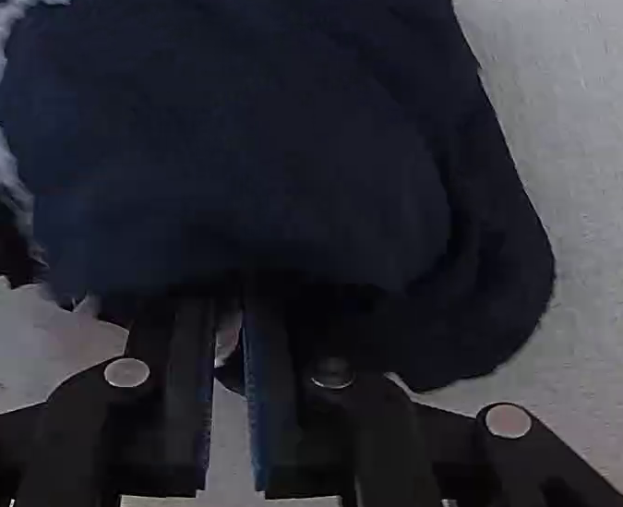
**Question:** In three-dimensional space, how far apart are the surface at [302, 404] and the surface at [373, 486]?
**Answer:** 0.023 m

**Question:** I need to know if the surface at [373, 486] is closer than 0.2 m to the camera.
**Answer:** yes

**Question:** am i right that the surface at [606, 58] is further from camera than the surface at [302, 404]
**Answer:** yes

**Question:** Does the surface at [443, 362] lie beyond 0.27 m of the camera?
**Answer:** no

**Question:** Report the point-to-point distance between the surface at [375, 440] and the surface at [58, 464].
**Answer:** 0.043 m

